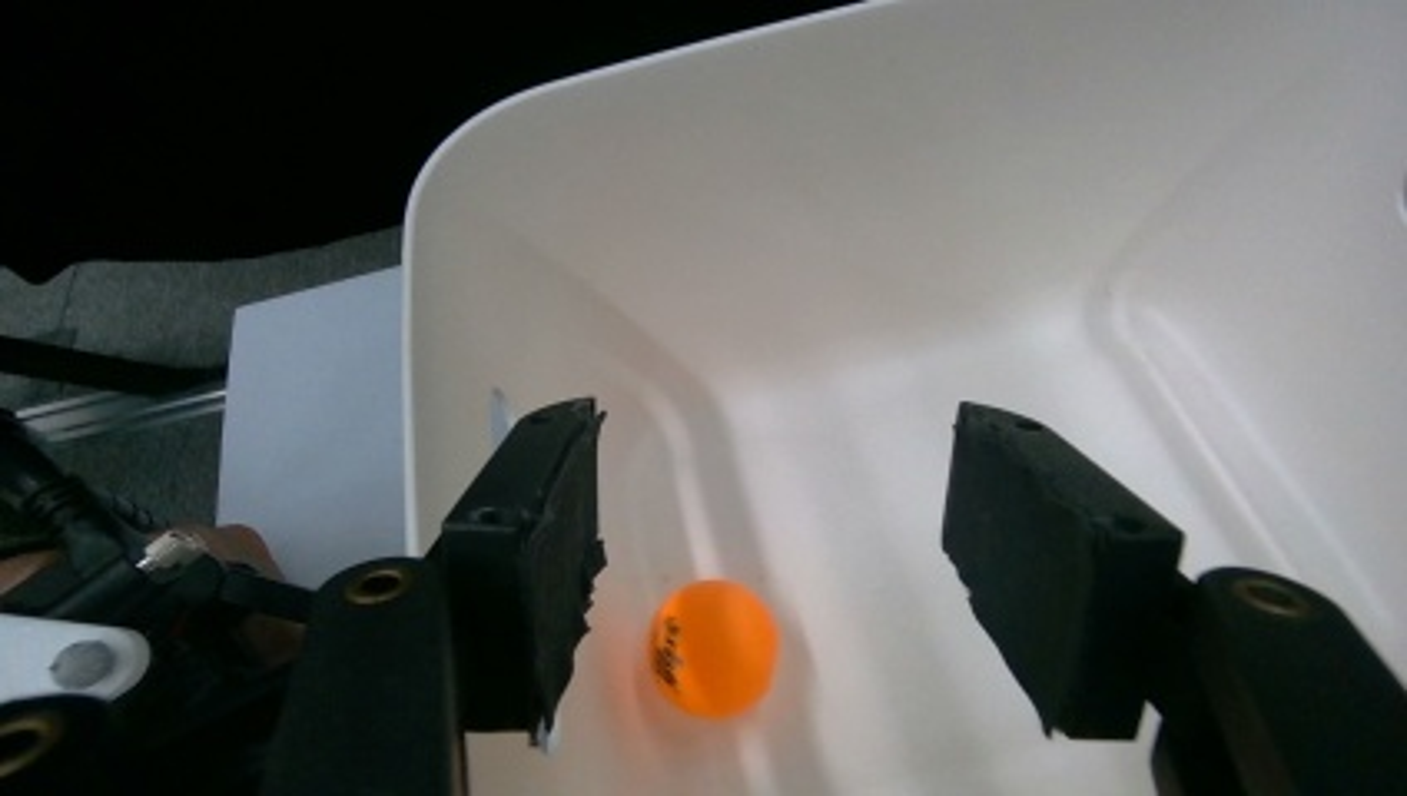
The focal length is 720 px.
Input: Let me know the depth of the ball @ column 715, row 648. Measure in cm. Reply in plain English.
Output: Roughly 22.3 cm from the viewpoint.
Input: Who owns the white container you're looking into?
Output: I can't tell who owns it from what I see.
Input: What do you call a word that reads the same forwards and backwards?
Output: A word that reads the same in both directions is called a palindrome.
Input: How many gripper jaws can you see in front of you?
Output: Two jaws
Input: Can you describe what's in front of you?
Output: I'm looking down into a white plastic container with an orange ball inside, and my two black gripper jaws are open above it. Outside the container on the left there is a pale flat panel, some dark cables and a grey floor, with a black area at the top.
